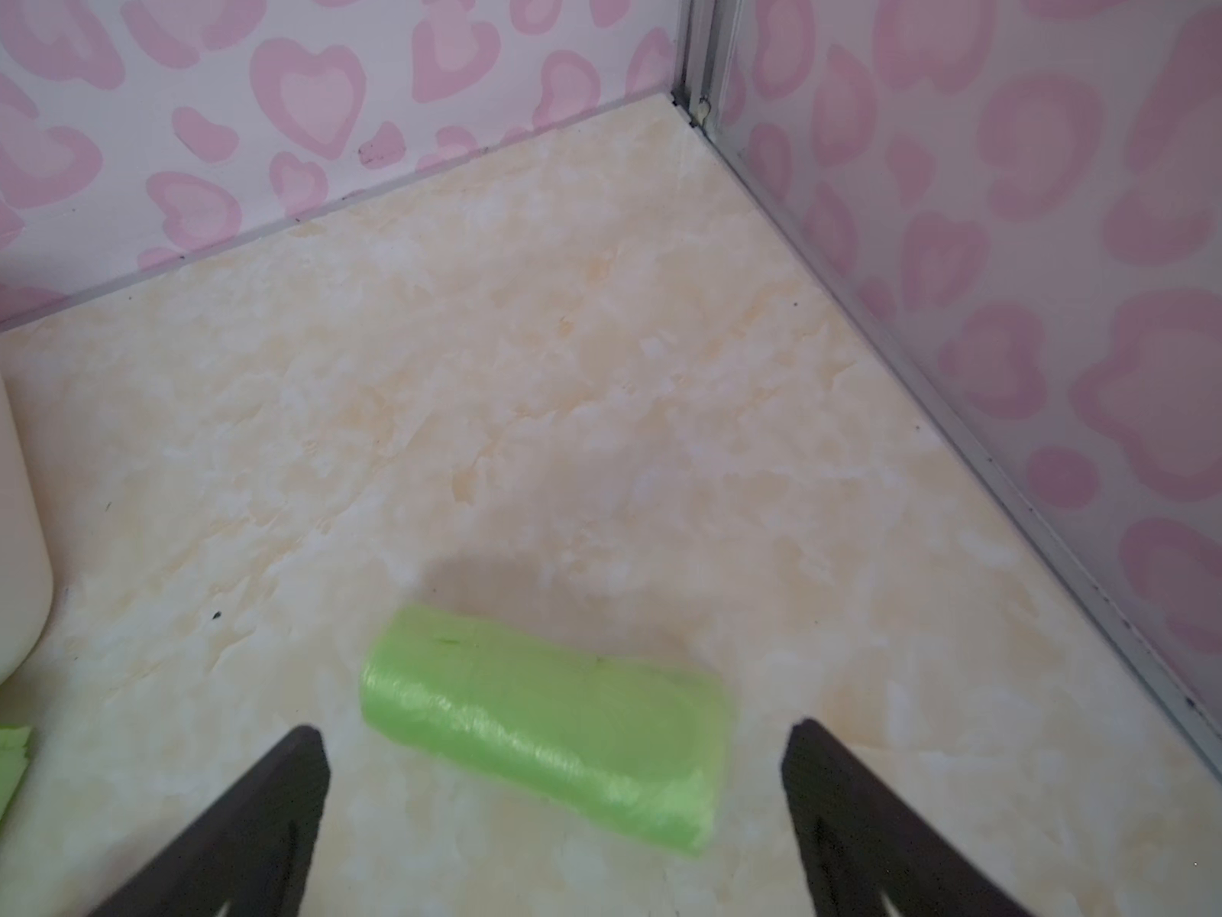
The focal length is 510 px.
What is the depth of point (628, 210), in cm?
36.1
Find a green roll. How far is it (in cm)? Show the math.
Pixel: (610, 733)
Endpoints: (366, 664), (724, 772)
Size in pixels = √((724 − 366)² + (772 − 664)²) = 374 px
Real size ≈ 13.9 cm
Depth = focal length × real size / size in pixels = 510 × 13.9 / 374 = 19.0 cm
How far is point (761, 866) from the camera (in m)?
0.204
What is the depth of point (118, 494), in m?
0.300
